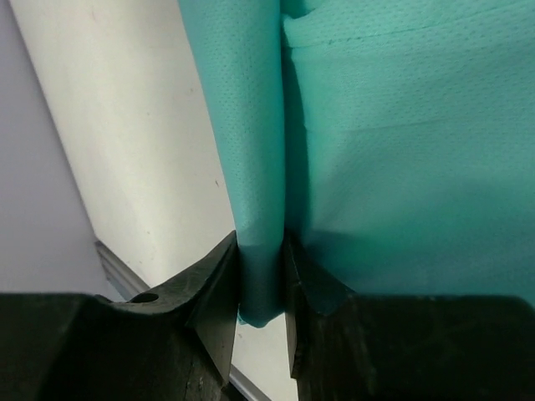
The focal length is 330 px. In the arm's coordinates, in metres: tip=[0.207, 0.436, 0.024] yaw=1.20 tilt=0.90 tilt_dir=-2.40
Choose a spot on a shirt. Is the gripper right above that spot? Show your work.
Shirt: at (401, 150)
Where the gripper would land: (279, 230)
Offset right in the picture ≈ 0.052 m
Offset up in the picture ≈ 0.054 m
Picture right, in the arm's axes = (cos(yaw), sin(yaw)) = (cos(1.20), sin(1.20)) = (0.362, 0.932)
Picture up, in the arm's axes = (-sin(yaw), cos(yaw)) = (-0.932, 0.362)
Move = offset right * picture right + offset up * picture up = 0.052 * (0.362, 0.932) + 0.054 * (-0.932, 0.362) = (-0.032, 0.068) m
New position = tip + move = (0.207, 0.436) + (-0.032, 0.068) = (0.175, 0.504) m
Distance to move = sqrt((-0.032)^2 + 0.068^2) = 0.075 m
Lined up (within 0.02 m)? 0.075 >= 0.02, so no
